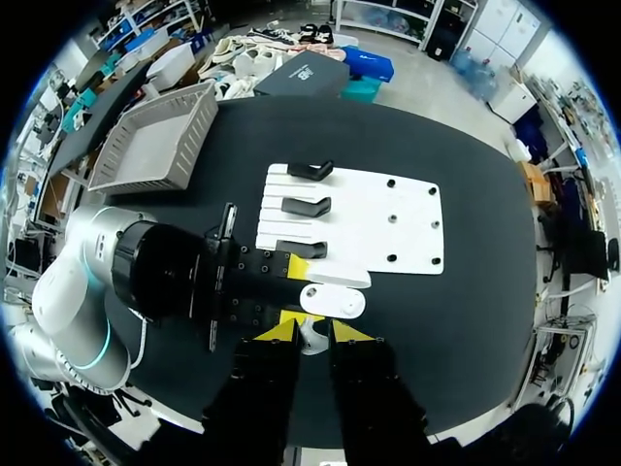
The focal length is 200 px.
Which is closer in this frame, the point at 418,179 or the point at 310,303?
the point at 310,303

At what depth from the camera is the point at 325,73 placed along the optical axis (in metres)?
0.532

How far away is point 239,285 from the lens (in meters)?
0.293

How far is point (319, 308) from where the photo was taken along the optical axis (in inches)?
5.81

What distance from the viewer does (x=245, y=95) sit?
1.993 feet

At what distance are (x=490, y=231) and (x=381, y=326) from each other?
30.1cm

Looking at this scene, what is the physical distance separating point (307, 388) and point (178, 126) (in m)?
0.610

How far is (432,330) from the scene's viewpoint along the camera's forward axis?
27.8cm

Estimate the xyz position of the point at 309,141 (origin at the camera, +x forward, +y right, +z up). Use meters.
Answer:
(0.334, -0.010, 0.184)

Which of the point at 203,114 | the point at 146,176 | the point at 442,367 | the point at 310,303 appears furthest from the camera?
the point at 146,176

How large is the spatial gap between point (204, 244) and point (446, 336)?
1.246ft

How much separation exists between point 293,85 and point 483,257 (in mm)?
709

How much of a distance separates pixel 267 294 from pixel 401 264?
20.5cm

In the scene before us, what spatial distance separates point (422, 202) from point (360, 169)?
11.9 cm

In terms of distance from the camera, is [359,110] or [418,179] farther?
[359,110]

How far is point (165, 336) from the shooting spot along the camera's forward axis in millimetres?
275

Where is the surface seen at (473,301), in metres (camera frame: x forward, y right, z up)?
(0.284, 0.295, -0.107)

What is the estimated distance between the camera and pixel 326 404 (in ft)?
0.848

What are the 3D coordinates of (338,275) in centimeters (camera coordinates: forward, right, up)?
(14.4, 1.7, -2.2)

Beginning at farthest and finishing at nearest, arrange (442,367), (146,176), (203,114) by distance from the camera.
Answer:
(146,176) > (203,114) > (442,367)

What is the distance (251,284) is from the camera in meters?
0.293

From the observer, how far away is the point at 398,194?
306mm
